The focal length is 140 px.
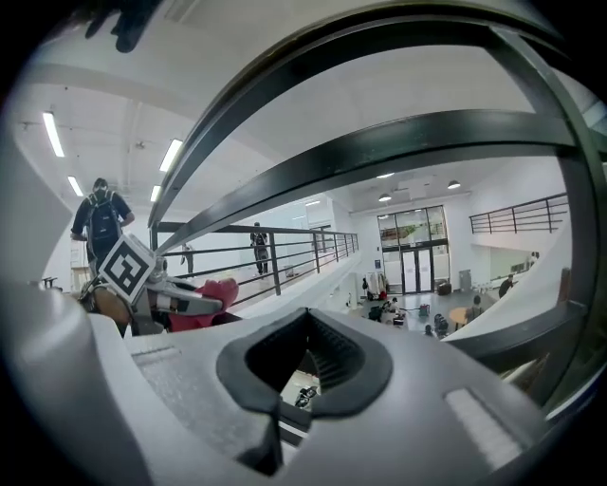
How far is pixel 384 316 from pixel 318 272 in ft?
9.53

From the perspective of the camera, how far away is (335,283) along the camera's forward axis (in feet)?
9.46

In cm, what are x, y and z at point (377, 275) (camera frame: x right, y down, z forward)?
(328.8, 175.5, 639.3)

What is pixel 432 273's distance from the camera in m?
5.61

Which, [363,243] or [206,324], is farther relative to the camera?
[363,243]

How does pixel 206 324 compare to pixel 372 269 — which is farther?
pixel 372 269

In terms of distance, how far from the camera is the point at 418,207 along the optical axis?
18.484ft

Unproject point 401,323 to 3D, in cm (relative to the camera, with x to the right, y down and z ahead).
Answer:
(254.5, 229.6, 318.9)

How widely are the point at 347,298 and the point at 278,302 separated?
3299 mm

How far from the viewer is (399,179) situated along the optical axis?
4776mm

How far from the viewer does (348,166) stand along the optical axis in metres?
0.12

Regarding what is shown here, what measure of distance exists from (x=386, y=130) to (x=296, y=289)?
201.3 cm

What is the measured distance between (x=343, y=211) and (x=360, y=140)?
19.621ft

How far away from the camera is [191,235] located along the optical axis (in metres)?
0.27

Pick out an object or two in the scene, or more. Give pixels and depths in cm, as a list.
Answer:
- cloth (217, 293): 21.8 cm

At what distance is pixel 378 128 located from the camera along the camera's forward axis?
122 millimetres

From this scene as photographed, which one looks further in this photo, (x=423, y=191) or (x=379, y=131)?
(x=423, y=191)

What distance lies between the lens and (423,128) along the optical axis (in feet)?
0.39
